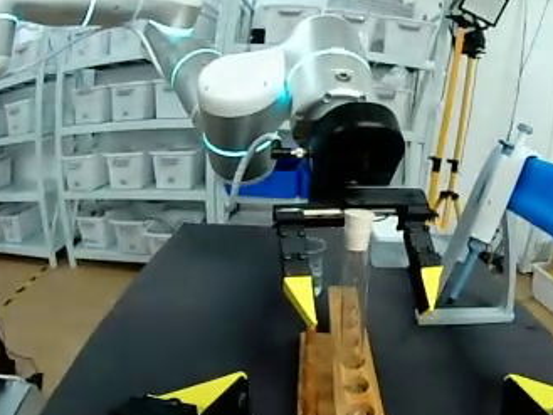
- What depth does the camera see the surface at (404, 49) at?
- roughly 172.3 cm
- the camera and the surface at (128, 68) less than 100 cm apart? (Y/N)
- N
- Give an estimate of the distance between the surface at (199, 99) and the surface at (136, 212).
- roughly 218.0 cm
